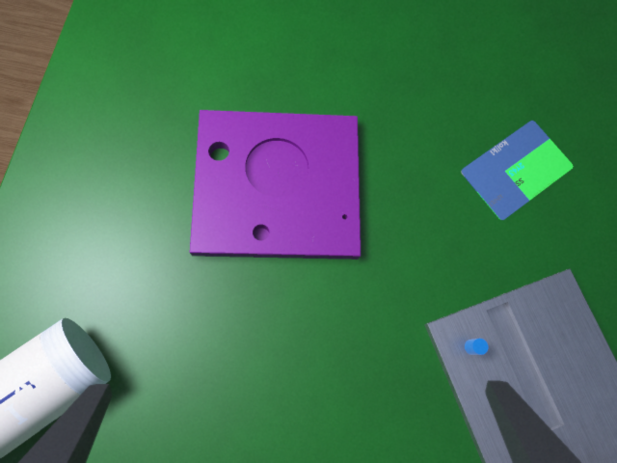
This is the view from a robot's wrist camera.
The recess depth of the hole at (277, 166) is 0.5 cm.
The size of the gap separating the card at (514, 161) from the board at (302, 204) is 9.0 cm.
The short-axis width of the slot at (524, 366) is 1.9 cm.
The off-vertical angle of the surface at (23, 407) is 61 deg.
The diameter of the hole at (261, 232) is 1.3 cm.
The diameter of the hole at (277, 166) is 5.0 cm.
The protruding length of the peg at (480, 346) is 1.5 cm.
